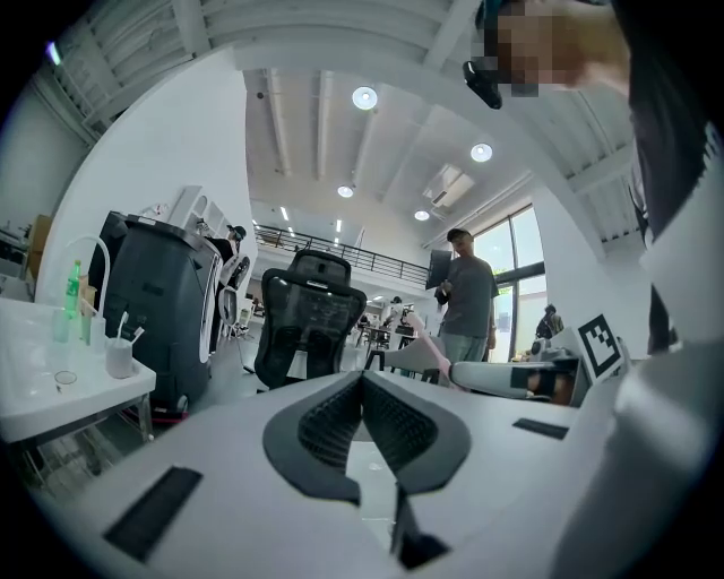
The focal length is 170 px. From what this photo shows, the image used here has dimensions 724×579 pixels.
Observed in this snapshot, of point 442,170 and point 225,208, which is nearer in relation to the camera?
point 225,208

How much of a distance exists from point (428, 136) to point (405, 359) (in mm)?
5469

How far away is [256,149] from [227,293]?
5.918 metres

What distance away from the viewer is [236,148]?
1.899 metres

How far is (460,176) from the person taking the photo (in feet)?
12.645

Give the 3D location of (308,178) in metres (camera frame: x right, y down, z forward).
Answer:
(-2.119, -4.385, 5.932)

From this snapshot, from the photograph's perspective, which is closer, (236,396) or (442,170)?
(236,396)

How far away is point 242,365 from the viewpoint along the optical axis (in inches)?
65.74

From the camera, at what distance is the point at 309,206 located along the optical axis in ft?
20.488

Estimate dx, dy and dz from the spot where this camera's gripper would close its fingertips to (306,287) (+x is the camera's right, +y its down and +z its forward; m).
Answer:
(-0.267, -0.056, 0.663)

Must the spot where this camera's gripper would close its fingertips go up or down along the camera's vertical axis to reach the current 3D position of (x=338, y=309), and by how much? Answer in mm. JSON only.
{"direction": "down", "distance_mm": 52}

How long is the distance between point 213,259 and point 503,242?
591.3 cm

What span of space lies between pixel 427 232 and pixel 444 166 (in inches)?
126.22

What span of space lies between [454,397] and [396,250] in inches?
276.63

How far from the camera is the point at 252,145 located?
416.9 cm

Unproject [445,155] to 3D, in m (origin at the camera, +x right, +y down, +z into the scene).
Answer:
(2.410, -3.849, 3.910)

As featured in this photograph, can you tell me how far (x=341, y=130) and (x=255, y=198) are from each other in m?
4.272

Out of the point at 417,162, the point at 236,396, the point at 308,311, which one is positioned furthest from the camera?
the point at 417,162

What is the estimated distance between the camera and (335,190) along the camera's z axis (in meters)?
6.179

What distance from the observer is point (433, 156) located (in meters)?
4.097

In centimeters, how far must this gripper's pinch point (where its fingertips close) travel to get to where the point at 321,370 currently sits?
92.6

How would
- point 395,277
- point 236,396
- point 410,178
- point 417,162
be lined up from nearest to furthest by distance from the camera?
point 236,396, point 417,162, point 410,178, point 395,277

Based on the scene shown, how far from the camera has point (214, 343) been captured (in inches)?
63.23

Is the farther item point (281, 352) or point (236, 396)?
point (236, 396)

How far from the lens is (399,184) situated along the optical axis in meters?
5.447

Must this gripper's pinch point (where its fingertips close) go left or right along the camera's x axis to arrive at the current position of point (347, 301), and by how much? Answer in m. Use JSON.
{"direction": "left", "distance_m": 0.076}

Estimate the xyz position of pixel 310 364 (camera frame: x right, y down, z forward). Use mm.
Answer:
(-267, 401, 830)
